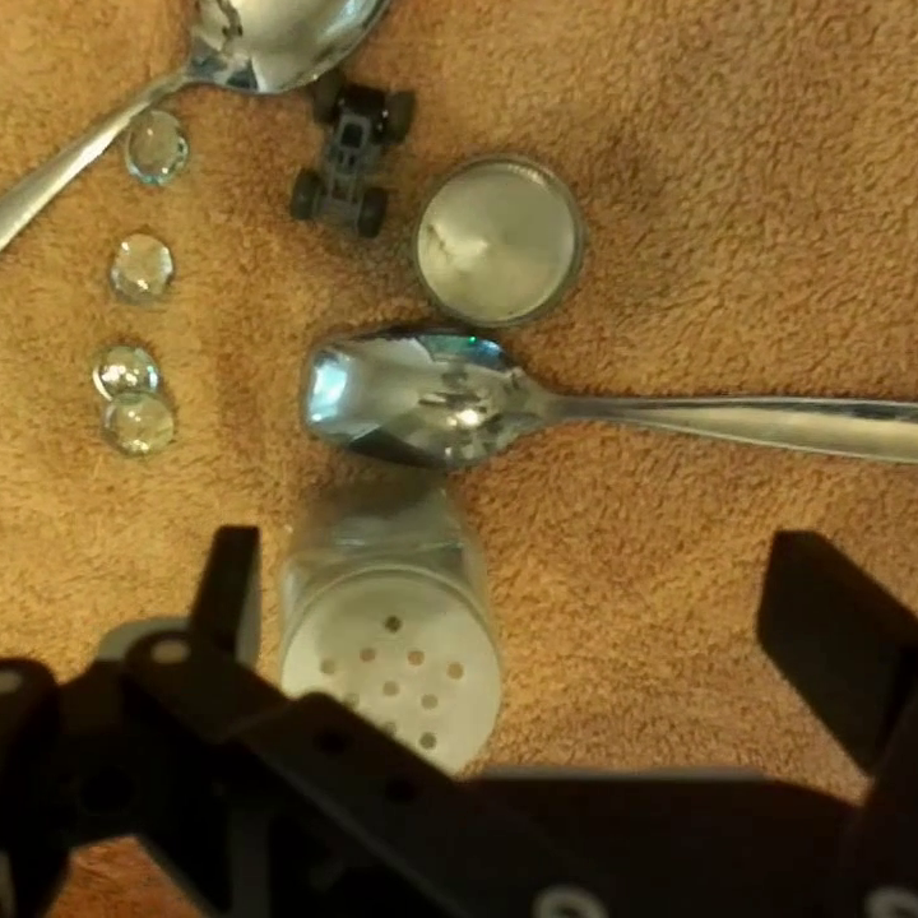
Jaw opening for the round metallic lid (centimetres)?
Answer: About 4.3 cm.
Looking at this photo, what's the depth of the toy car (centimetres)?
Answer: About 23.8 cm.
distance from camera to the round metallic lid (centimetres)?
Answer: About 25.1 cm.
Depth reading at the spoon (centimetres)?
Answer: About 25.4 cm.
